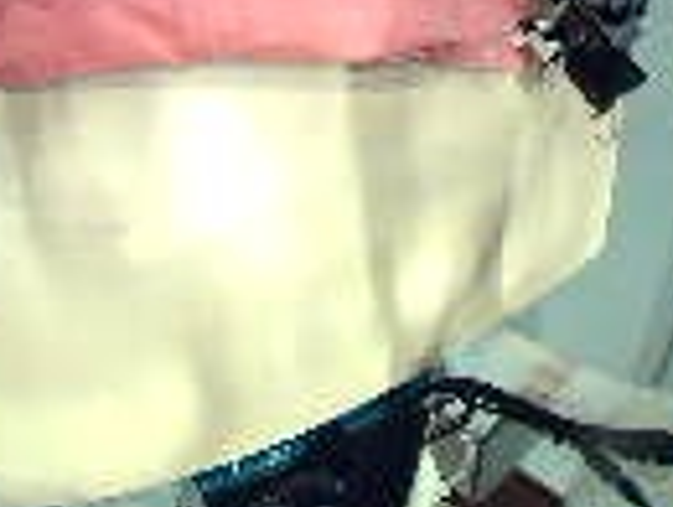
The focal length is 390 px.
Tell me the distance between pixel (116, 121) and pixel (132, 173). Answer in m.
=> I get 0.031 m.
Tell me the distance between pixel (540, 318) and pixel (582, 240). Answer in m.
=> I get 0.887 m.
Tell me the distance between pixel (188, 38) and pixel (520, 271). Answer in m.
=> I get 0.466 m.
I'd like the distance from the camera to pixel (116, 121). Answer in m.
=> Maybe 0.191 m.
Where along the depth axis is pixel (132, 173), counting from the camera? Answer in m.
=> Its depth is about 0.207 m.
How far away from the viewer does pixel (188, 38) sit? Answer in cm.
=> Its depth is about 17.6 cm.
